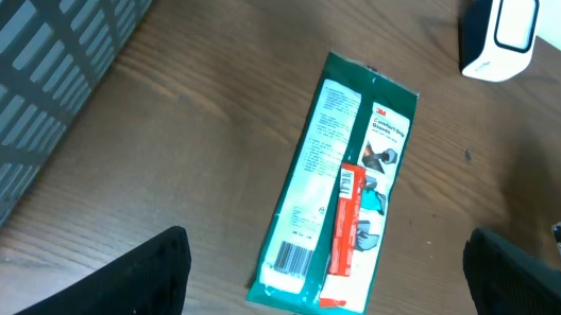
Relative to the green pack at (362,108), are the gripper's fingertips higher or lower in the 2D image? lower
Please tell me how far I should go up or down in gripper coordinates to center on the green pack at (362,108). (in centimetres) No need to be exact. down: 10 centimetres
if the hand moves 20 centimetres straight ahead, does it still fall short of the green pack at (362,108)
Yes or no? yes
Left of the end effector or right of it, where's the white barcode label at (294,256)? left
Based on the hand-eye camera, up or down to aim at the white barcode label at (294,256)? down
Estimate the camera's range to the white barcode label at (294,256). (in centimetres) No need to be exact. about 37 centimetres
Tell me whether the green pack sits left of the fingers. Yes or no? no
